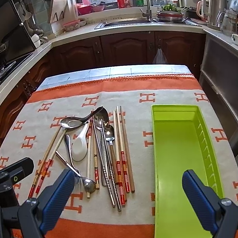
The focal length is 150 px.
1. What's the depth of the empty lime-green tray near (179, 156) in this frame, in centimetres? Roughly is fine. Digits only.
28
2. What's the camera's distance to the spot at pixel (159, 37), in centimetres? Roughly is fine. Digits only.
87
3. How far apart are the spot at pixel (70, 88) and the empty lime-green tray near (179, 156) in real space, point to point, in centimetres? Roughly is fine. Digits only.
45
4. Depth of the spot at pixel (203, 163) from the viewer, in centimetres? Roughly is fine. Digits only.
26
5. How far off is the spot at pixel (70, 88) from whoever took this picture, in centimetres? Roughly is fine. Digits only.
54
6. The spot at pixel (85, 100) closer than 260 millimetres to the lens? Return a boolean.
False
